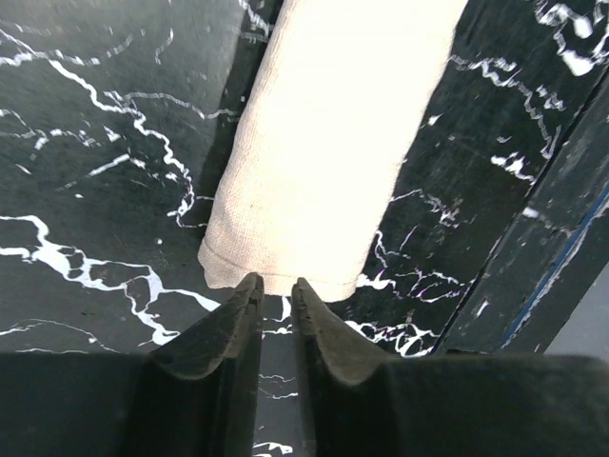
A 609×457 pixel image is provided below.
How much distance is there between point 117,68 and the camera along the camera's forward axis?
0.501 feet

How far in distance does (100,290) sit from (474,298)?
243mm

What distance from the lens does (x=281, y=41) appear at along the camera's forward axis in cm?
15.9

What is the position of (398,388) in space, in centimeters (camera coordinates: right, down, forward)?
(0.7, 1.2, 3.2)

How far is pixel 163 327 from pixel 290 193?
99 mm

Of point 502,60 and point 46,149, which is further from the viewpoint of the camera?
point 502,60

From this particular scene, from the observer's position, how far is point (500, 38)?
0.21 m

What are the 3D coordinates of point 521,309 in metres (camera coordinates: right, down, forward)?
(0.167, 0.063, 0.323)

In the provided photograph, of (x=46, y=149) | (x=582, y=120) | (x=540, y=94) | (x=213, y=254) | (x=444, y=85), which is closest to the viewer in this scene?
(x=46, y=149)

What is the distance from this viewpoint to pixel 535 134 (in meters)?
0.25

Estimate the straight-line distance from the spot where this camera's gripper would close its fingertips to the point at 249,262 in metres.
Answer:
0.04

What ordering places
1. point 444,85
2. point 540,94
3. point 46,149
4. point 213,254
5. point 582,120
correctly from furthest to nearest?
point 582,120 > point 540,94 > point 444,85 > point 213,254 > point 46,149

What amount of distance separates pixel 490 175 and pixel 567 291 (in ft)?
0.50

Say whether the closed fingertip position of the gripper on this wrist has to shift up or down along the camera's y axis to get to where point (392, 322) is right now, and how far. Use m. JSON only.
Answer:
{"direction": "down", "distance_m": 0.042}

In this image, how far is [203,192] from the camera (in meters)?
0.19

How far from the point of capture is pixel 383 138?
0.18 m

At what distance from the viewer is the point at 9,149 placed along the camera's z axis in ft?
0.49

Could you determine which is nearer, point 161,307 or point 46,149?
point 46,149

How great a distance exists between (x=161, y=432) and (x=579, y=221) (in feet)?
1.11

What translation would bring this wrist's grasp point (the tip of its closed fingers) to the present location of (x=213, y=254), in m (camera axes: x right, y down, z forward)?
(-0.030, -0.007, 0.033)

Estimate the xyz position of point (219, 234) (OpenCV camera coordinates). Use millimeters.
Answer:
(-38, 3, 179)

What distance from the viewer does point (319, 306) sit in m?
0.11

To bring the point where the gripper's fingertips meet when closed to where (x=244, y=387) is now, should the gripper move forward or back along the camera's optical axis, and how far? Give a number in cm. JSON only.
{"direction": "back", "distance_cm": 6.7}

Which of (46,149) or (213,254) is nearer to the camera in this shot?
(46,149)

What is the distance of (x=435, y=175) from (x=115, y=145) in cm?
16.6

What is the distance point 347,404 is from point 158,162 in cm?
15.1

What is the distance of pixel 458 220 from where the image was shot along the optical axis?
0.839 ft
